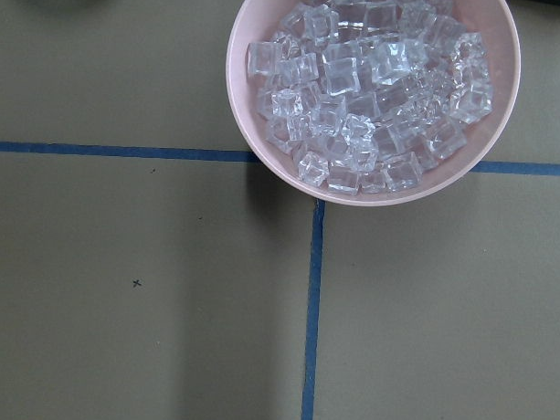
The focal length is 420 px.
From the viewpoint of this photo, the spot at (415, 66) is 0.324 m away.
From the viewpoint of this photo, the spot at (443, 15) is 0.324 m away.
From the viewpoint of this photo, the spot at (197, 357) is 0.391 m away.
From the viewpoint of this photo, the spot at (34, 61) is 0.425 m away.
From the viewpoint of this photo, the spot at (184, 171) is 0.404 m away.
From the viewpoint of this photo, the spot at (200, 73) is 0.409 m away.
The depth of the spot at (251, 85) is 0.339 m.
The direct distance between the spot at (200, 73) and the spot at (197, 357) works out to 0.270 m.
